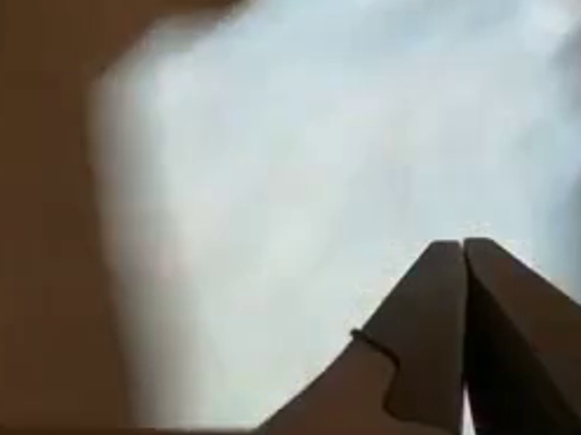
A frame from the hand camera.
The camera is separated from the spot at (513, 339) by 76 mm.
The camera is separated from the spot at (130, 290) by 261 mm.
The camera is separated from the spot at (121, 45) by 272 mm.
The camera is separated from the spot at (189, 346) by 257 mm.
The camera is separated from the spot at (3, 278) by 267 mm.
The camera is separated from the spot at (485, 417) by 89 mm.
